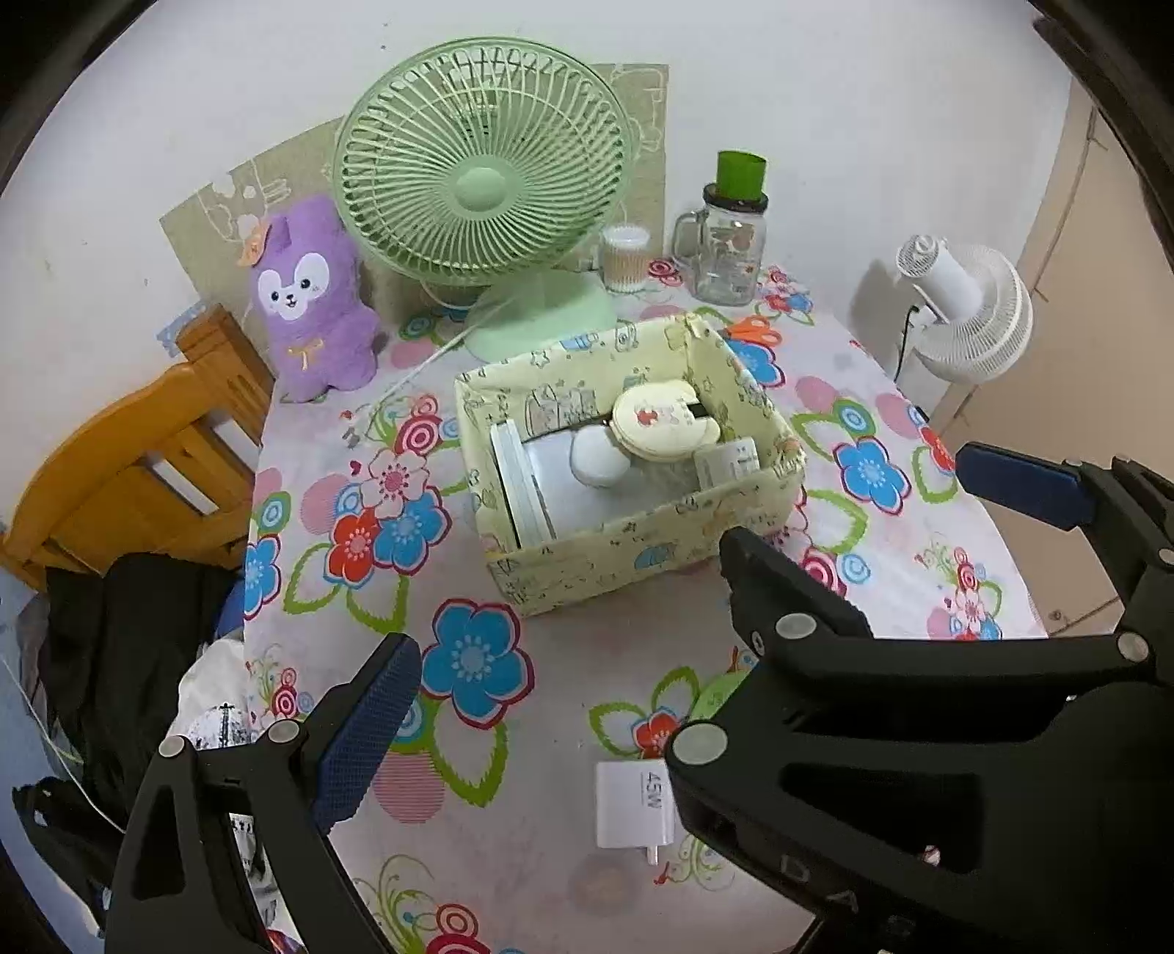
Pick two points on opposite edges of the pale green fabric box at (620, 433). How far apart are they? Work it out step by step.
Physical size: about 17.5 cm
Opposite edges: (587, 334), (666, 569)
Apparent size = sqrt((666 - 587)^2 + (569 - 334)^2) = 248 px
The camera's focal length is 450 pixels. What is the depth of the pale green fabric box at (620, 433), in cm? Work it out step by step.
Depth = focal length * physical size / apparent size = 450 * 17.5 / 248 = 31.8 cm
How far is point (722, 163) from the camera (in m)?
0.340
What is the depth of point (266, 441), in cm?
41.9
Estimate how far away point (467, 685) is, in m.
0.286
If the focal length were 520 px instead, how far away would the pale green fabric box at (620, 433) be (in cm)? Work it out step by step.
Depth = focal length * physical size / apparent size = 520 * 17.5 / 248 = 36.7 cm
